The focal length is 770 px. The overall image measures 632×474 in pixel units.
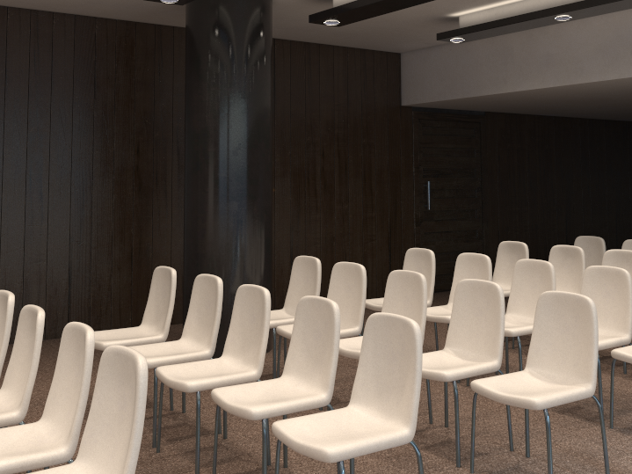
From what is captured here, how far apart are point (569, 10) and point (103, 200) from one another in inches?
188

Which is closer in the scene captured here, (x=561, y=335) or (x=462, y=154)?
(x=561, y=335)

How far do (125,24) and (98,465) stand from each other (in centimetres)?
582

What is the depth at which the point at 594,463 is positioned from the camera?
432 centimetres

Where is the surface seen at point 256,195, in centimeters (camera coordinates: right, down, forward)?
(-52, -36, 672)

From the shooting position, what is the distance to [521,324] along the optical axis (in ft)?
18.7

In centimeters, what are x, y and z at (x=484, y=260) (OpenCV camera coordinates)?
(134, 18, 623)

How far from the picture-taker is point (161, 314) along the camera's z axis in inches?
215

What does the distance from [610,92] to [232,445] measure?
242 inches

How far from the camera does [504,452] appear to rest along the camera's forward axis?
14.7 ft

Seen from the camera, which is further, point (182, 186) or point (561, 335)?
point (182, 186)

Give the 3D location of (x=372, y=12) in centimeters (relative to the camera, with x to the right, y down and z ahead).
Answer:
(48, -190, 639)

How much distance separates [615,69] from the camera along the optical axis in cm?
737

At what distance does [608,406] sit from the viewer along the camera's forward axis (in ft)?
17.5

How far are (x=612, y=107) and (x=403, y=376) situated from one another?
8193 millimetres

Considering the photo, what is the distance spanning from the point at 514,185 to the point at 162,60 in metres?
5.69

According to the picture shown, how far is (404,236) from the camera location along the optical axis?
10.1 meters

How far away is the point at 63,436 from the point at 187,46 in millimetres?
4293

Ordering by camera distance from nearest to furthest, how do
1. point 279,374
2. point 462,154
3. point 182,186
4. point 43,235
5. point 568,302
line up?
point 568,302, point 279,374, point 43,235, point 182,186, point 462,154

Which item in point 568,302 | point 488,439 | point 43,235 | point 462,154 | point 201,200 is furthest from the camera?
point 462,154

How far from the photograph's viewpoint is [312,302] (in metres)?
4.07

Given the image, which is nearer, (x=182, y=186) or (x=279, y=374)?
(x=279, y=374)

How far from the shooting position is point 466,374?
14.2 feet
